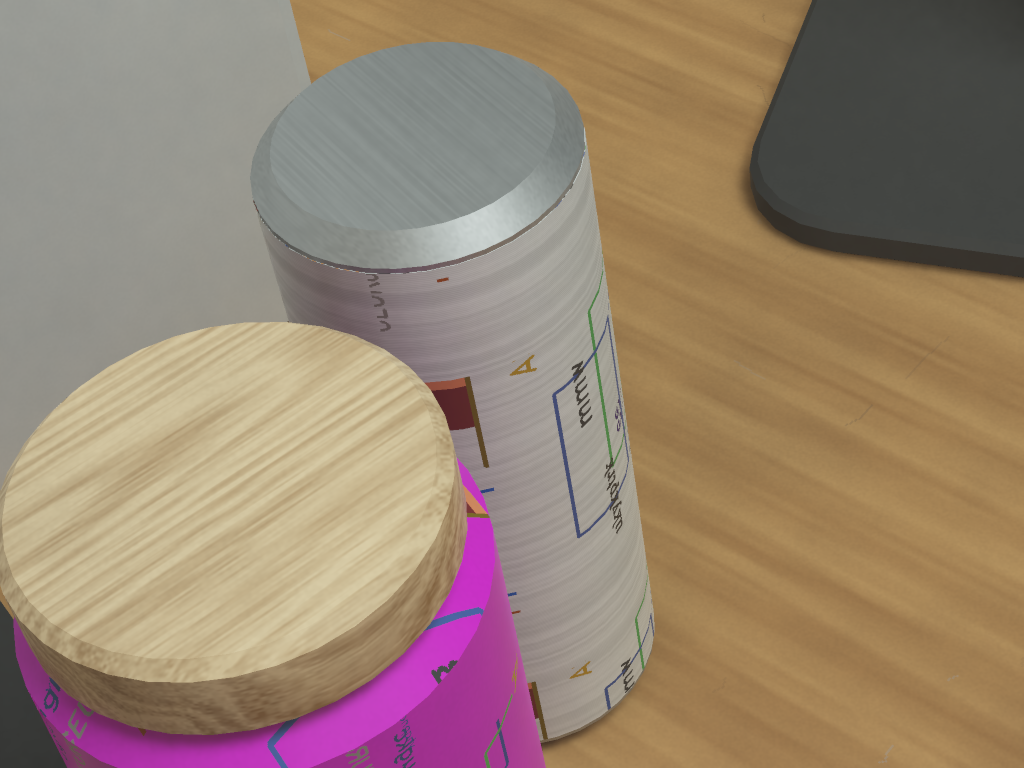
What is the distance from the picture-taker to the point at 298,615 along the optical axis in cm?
25.7

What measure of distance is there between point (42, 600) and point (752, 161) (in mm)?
280

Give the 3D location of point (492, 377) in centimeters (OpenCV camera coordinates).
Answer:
(-0.3, -0.1, 33.6)

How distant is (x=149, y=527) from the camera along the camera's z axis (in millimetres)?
270

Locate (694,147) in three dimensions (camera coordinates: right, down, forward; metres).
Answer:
(0.045, -0.058, 0.526)

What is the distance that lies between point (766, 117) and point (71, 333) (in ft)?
0.570

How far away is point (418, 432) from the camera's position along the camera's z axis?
0.275 metres

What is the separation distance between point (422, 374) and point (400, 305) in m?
0.015

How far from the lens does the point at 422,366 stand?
0.332 m

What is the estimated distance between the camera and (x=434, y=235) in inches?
12.48

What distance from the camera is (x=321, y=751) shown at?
10.47 inches

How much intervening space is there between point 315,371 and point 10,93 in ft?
0.539

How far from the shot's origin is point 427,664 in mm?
272

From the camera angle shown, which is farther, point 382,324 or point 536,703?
point 536,703

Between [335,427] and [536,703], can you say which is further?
[536,703]

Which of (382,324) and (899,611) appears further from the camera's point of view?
(899,611)

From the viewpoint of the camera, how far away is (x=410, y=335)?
0.327m
